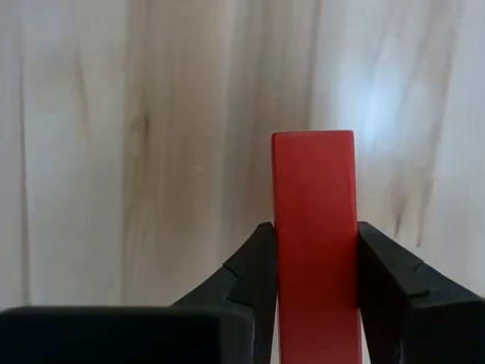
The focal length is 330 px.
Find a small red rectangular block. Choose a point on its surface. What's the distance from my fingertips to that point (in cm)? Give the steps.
Where the fingertips would meet: pixel (305, 240), depth ≈ 10.9 cm
Small red rectangular block: pixel (313, 155), depth ≈ 9.1 cm
Forward = object depth − fingertip depth = 9.1 − 10.9 = -1.8 cm
Right of the fingertips ≈ 0.0 cm
Down from the fingertips ≈ -2.6 cm
Distance = √(forward² + right² + down²) = √((-1.8)² + 0.0² + (-2.6)²) = 3.2 cm
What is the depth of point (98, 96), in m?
0.13
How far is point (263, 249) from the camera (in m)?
0.08
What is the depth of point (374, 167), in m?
0.13
